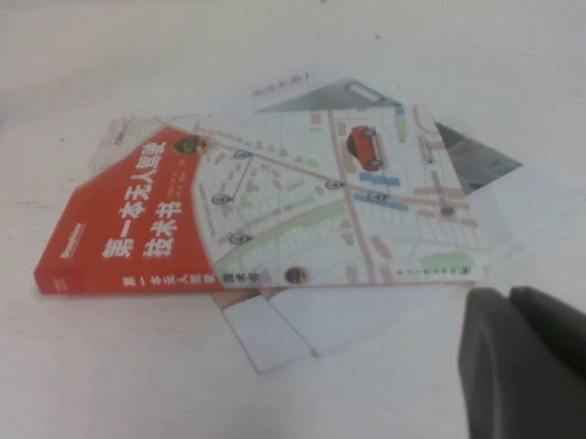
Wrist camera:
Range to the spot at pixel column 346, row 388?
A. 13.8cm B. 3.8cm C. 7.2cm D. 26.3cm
D
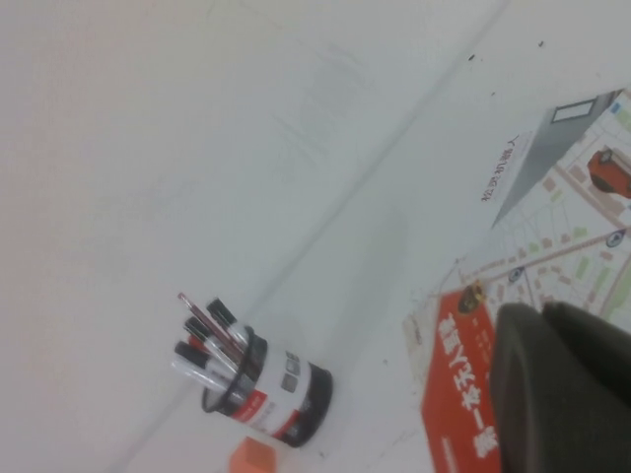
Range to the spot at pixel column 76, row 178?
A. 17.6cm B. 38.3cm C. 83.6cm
C
